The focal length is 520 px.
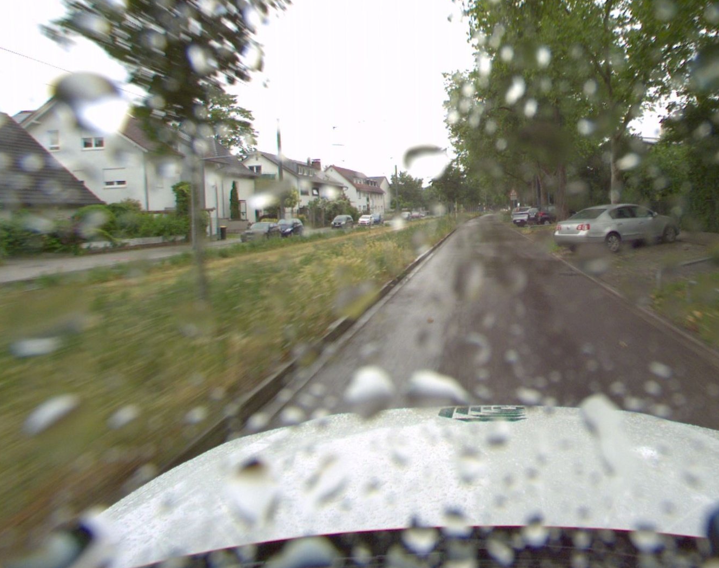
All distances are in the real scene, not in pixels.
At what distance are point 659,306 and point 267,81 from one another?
606 centimetres

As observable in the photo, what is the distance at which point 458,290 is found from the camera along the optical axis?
32.6 feet

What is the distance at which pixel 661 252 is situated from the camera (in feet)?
43.7

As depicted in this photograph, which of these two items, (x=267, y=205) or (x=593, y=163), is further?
(x=267, y=205)

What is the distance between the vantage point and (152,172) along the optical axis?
4386 centimetres

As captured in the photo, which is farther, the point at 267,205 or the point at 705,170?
the point at 267,205

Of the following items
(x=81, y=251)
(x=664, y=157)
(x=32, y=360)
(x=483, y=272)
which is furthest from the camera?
(x=81, y=251)

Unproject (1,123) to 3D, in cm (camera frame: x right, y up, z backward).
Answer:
(-2180, 1031, -3771)

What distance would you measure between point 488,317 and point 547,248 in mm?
12065

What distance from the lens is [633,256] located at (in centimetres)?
1321

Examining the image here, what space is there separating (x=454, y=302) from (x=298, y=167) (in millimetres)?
68716

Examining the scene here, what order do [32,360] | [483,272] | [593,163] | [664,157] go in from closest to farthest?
[32,360]
[483,272]
[664,157]
[593,163]

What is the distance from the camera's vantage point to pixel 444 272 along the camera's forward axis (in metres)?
12.8

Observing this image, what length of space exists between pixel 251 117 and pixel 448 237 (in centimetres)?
2241

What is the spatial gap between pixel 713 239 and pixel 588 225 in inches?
169

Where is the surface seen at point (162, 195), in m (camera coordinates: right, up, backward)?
(-14.87, 7.07, -45.09)

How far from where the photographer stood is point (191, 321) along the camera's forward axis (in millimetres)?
5625

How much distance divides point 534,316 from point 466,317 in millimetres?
974

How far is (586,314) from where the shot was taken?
23.9ft

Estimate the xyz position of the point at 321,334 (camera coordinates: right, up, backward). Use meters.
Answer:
(-0.37, -0.55, -6.42)

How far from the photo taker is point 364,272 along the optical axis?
10125 mm

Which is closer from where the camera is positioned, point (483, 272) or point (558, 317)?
point (558, 317)

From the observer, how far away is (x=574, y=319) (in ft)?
22.9
